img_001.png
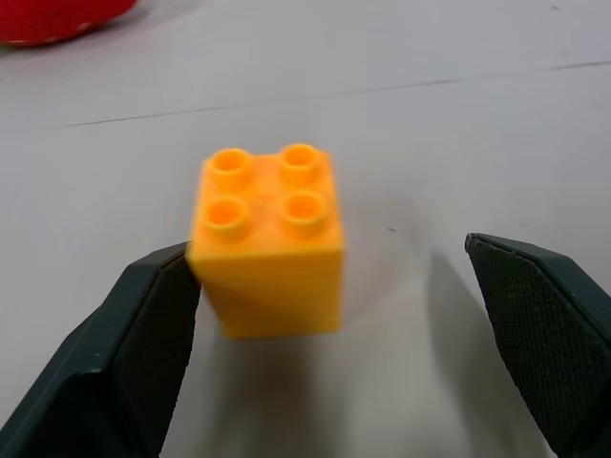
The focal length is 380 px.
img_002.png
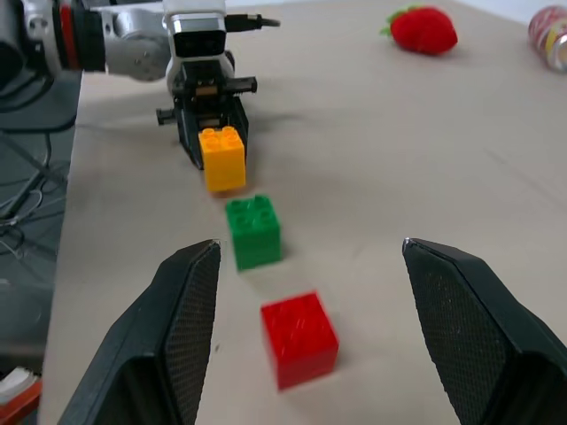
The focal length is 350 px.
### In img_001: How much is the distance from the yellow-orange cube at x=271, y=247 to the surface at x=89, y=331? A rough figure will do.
approximately 3 cm

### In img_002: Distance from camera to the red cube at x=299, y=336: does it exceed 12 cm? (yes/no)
yes

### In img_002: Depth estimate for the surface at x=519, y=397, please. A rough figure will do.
approximately 6 cm

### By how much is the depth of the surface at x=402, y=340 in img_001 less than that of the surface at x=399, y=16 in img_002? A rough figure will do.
42 cm

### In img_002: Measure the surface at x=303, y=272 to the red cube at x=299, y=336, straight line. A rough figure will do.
approximately 7 cm

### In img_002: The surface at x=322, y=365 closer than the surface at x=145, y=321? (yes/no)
no

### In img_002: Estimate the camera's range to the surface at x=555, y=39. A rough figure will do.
approximately 47 cm

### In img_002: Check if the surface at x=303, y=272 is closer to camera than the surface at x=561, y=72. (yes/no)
yes

